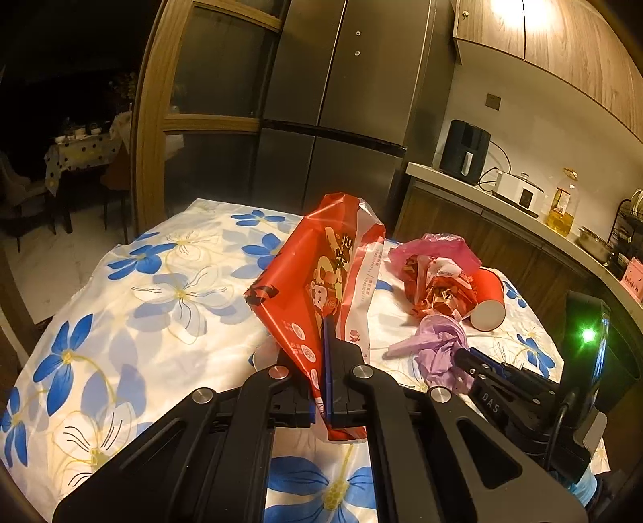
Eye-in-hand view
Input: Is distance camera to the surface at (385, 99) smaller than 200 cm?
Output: Yes
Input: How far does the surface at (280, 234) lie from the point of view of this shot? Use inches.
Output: 15.8 in
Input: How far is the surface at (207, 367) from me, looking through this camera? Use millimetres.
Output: 164 mm
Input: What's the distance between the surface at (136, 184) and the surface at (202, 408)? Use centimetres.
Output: 101.5 cm
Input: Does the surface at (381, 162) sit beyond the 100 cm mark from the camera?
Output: No
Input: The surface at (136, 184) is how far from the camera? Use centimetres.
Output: 73.4 cm
